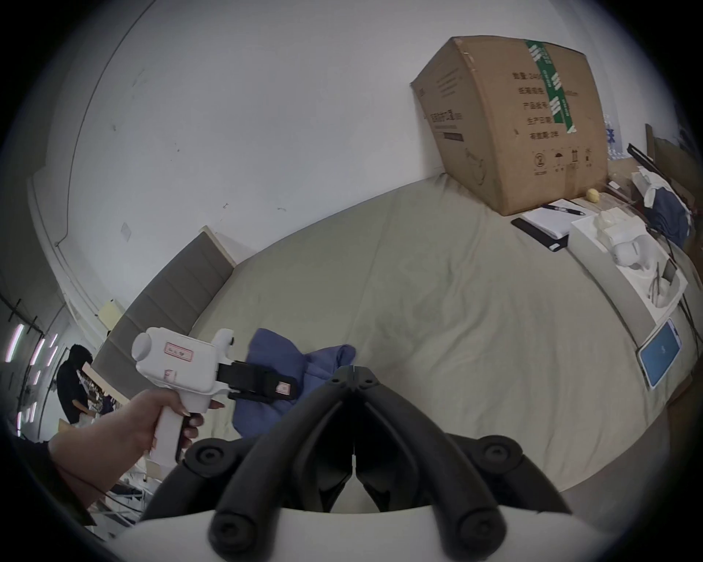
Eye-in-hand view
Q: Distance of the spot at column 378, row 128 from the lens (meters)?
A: 0.829
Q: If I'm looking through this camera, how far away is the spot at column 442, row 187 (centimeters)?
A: 77.5
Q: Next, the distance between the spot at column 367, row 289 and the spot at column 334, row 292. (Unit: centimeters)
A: 9.7
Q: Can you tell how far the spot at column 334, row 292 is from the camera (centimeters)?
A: 54.4
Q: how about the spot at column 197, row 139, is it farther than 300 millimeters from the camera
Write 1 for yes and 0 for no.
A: 1
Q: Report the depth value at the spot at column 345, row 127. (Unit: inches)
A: 32.9
